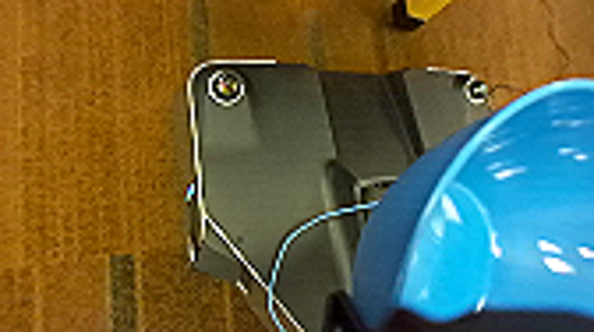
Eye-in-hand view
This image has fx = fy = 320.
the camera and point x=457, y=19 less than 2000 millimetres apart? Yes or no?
yes

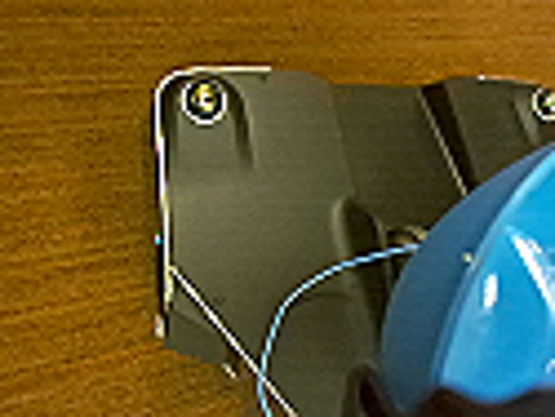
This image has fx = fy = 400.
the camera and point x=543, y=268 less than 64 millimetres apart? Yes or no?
no

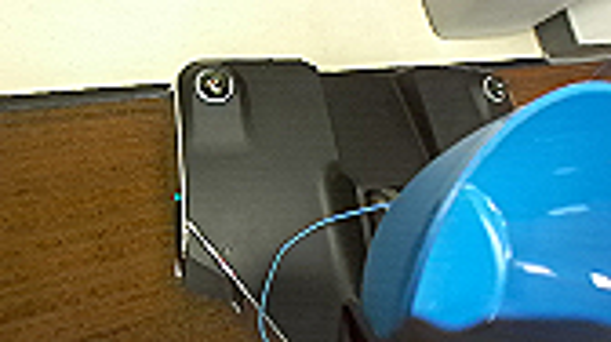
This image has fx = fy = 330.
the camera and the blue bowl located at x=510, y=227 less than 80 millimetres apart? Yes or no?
no

